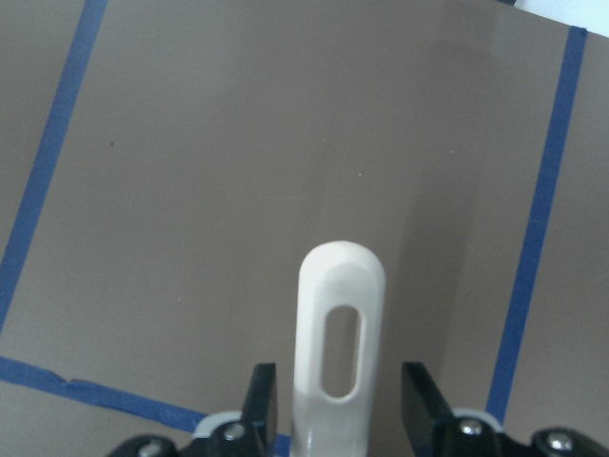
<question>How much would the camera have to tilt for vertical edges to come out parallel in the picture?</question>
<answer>85°</answer>
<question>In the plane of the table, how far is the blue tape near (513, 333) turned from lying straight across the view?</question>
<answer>75°</answer>
